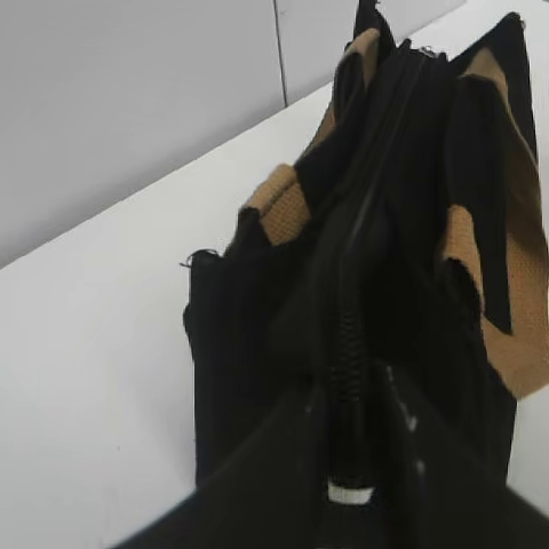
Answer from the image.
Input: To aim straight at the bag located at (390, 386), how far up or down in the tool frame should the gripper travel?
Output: Estimate: 1.3 centimetres up.
